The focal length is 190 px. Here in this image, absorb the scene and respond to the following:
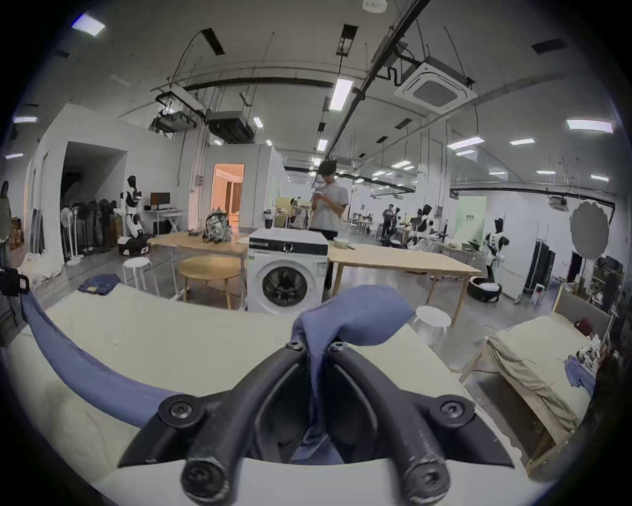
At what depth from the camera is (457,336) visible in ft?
5.303

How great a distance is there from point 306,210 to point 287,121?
521.8 cm

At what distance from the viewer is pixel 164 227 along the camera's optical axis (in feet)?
13.890

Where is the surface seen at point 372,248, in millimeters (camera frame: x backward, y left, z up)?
(-2000, -626, 53)

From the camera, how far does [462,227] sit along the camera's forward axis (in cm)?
386.2

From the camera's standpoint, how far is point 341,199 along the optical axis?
6.866 ft

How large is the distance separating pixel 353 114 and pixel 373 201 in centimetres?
383.5

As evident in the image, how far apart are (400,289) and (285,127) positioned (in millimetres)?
8364

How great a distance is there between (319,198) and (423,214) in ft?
9.452

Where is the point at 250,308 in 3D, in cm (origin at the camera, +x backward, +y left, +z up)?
(-140.6, 52.2, -44.9)

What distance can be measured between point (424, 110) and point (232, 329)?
766.7 centimetres

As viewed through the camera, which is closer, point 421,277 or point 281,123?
point 421,277

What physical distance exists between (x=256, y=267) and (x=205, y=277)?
536 millimetres

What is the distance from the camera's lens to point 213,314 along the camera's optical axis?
77.9 cm

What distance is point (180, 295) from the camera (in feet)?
5.342

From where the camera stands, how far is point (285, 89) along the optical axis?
470.0cm

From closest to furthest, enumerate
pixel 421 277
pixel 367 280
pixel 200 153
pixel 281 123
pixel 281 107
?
pixel 367 280 < pixel 421 277 < pixel 200 153 < pixel 281 107 < pixel 281 123

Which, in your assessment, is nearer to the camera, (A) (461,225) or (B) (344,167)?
(A) (461,225)

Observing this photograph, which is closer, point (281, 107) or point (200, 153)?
point (200, 153)

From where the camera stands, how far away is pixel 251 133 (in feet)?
16.971

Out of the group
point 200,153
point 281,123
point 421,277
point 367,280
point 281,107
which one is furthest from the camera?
point 281,123

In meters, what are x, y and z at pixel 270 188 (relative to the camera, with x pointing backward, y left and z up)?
(-6.451, 1.674, 2.339)

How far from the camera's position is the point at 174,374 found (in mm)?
399
